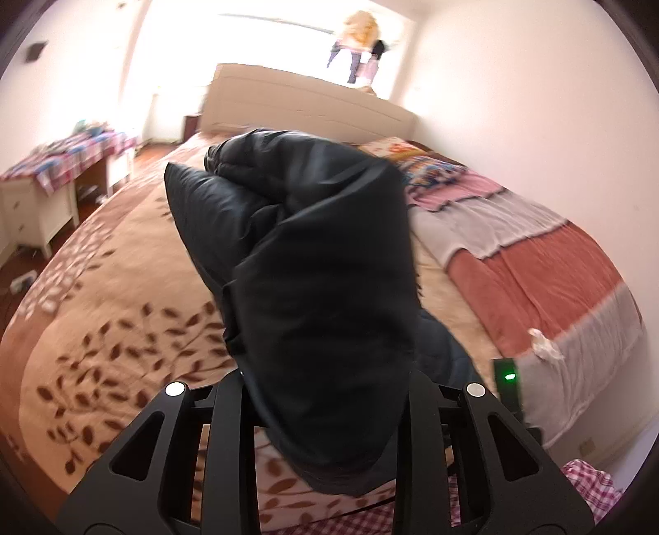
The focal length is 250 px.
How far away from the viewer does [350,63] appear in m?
2.560

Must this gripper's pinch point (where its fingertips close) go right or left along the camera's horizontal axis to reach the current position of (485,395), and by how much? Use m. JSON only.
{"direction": "right", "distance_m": 0.052}

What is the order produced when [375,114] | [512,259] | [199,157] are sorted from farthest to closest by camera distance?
[375,114] → [199,157] → [512,259]

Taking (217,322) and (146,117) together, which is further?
(146,117)

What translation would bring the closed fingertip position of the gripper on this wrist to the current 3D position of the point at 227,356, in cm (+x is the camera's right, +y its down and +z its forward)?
(-13.5, 9.2, 17.9)

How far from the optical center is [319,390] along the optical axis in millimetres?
64

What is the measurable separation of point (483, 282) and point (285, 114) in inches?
69.62

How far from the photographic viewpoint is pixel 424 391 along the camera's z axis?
6.8cm

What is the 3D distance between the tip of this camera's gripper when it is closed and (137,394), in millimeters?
268

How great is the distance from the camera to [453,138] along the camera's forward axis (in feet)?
4.894

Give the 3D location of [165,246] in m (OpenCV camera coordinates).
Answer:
(-0.337, -0.037, 0.451)

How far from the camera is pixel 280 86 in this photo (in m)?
1.547

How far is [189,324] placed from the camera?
0.330 metres

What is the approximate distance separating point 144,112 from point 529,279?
396.3 centimetres

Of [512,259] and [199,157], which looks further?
[199,157]

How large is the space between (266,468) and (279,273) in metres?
0.262

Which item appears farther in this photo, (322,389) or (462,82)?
(462,82)

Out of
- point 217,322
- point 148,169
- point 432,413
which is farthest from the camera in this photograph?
point 148,169

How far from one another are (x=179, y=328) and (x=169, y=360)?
0.060m

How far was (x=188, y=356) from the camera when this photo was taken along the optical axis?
0.287 metres

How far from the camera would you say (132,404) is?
0.633 feet

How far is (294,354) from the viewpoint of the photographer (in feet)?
0.216

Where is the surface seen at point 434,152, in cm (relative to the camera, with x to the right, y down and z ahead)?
(73.4, -75.7, 148.5)

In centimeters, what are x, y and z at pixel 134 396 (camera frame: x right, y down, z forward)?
(-22.9, 15.8, 20.2)

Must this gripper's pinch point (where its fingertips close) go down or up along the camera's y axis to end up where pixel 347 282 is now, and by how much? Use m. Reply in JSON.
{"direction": "up", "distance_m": 0.030}

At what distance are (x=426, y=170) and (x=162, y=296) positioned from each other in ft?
3.946

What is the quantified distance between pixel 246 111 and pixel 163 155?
66.27 inches
